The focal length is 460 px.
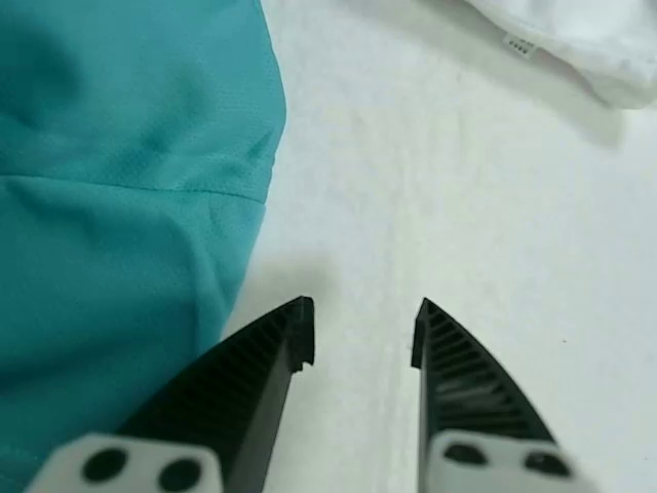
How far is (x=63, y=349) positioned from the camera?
0.127 m

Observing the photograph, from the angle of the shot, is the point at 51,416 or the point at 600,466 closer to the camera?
the point at 51,416

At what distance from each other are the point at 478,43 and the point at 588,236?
91mm

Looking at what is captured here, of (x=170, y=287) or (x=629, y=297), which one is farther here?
(x=629, y=297)

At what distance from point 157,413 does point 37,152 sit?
0.290 ft

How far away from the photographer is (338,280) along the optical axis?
0.512 ft

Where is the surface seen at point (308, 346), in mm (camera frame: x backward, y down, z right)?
(-127, 27, -9)

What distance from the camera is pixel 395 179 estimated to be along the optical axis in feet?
0.554

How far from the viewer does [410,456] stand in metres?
0.152

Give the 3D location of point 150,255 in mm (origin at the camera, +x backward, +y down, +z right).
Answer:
(-136, 2, -55)

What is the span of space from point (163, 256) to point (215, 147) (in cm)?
3.8

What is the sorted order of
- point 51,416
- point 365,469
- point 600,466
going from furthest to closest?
point 600,466
point 365,469
point 51,416

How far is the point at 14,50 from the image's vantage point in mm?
126

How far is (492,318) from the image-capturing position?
0.561 feet

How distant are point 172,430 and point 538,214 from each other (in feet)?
0.511

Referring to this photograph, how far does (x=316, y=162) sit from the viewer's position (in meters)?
0.161

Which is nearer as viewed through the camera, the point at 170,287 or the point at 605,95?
the point at 170,287

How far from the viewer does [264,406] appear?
95mm

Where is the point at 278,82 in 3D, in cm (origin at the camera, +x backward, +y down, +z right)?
(-15.8, -5.6, -2.1)

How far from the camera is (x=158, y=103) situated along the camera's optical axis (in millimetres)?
139

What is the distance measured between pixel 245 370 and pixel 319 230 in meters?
0.066

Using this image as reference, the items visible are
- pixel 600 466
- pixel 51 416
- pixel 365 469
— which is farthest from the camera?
pixel 600 466

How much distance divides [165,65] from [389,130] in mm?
78
